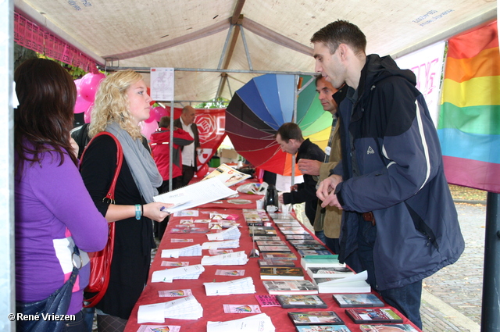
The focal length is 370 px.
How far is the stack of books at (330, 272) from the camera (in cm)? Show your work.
Opposite edges: (307, 273), (353, 272)
Real span ≈ 21.5 cm
Apparent span = √((353 − 307)² + (273 − 272)²) = 46 px
Depth = focal length × real span / apparent span = 370 × 21.5 / 46 = 172.9 cm
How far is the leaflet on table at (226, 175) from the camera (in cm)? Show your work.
Opposite edges: (201, 180), (251, 175)
Real span ≈ 27.8 cm
Apparent span = √((251 − 201)² + (180 − 175)²) = 50 px
Depth = focal length × real span / apparent span = 370 × 27.8 / 50 = 205.7 cm
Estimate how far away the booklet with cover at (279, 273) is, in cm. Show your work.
Opposite edges: (260, 273), (303, 273)
Real span ≈ 20.6 cm
Apparent span = 303 − 260 = 43 px
Depth = focal length × real span / apparent span = 370 × 20.6 / 43 = 177.3 cm
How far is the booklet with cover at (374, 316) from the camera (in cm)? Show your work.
Opposite edges: (348, 316), (398, 315)
Real span ≈ 18.3 cm
Apparent span = √((398 − 348)² + (316 − 315)²) = 50 px
Depth = focal length × real span / apparent span = 370 × 18.3 / 50 = 135.4 cm
